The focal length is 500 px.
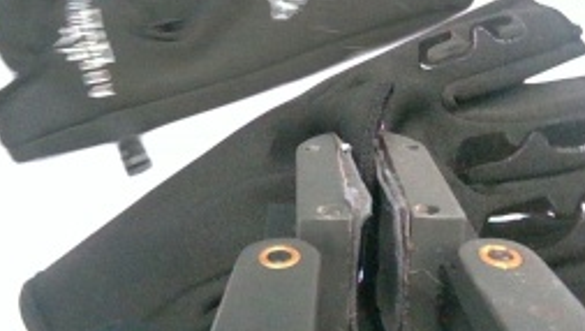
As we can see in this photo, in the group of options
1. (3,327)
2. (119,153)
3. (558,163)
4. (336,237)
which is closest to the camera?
(336,237)

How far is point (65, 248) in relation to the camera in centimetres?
17.4

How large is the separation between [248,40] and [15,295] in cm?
12.0

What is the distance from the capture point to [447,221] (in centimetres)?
7.4

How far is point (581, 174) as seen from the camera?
5.21 inches

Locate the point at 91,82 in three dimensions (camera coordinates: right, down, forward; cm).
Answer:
(-7.6, -3.2, 19.3)

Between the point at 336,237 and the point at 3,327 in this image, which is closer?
the point at 336,237

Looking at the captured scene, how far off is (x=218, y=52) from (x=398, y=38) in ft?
0.231

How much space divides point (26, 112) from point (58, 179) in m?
0.030

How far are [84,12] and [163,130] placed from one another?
6.0cm

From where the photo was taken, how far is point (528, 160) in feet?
0.442

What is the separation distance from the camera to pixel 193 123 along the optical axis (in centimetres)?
19.0

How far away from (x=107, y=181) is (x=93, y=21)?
65mm

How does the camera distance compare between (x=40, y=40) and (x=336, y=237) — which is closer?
(x=336, y=237)

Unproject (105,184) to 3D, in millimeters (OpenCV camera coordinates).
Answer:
(-67, 7, 184)

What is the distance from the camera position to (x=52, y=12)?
0.207m

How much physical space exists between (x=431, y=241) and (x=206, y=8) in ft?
0.504

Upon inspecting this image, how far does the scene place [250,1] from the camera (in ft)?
0.647

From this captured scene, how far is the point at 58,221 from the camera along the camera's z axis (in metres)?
0.180

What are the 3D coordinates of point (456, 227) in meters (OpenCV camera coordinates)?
(0.025, 0.009, 0.074)

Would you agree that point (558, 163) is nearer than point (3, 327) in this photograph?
Yes

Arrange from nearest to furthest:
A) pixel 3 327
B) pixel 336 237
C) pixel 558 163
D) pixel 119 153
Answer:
pixel 336 237 < pixel 558 163 < pixel 3 327 < pixel 119 153

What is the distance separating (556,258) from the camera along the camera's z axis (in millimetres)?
121
